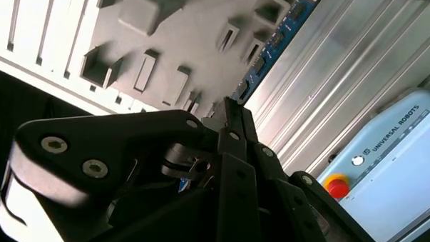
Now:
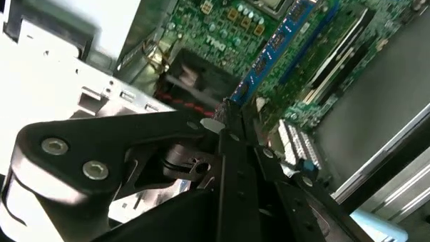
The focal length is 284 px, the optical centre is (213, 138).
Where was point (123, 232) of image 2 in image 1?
on the gripper
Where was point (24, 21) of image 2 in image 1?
out of view
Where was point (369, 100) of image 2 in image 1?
out of view
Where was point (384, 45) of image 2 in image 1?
out of view
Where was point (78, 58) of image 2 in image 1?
out of view
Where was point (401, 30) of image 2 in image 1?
out of view
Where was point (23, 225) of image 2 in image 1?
on the gripper
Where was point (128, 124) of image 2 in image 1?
on the gripper
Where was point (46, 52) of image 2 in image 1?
out of view
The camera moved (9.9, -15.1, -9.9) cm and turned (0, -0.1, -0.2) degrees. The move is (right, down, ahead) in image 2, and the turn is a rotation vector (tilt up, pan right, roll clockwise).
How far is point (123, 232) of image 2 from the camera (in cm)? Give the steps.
Match in image 1: it moves with the camera, so can't triangulate
Estimated depth ≈ 6.6 cm
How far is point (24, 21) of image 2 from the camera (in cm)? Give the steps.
Match in image 1: out of view, so can't triangulate
Estimated depth ≈ 20.3 cm
